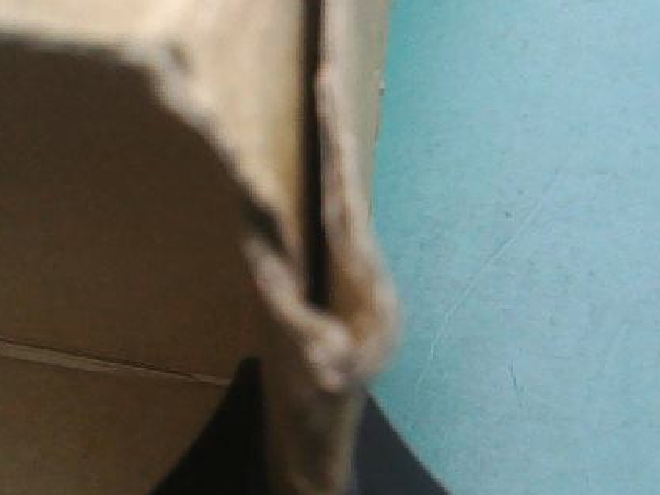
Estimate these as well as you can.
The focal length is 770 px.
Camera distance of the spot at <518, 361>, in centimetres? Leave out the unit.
23.7

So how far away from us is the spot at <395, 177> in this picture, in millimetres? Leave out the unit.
266

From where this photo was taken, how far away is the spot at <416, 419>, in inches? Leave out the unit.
9.2

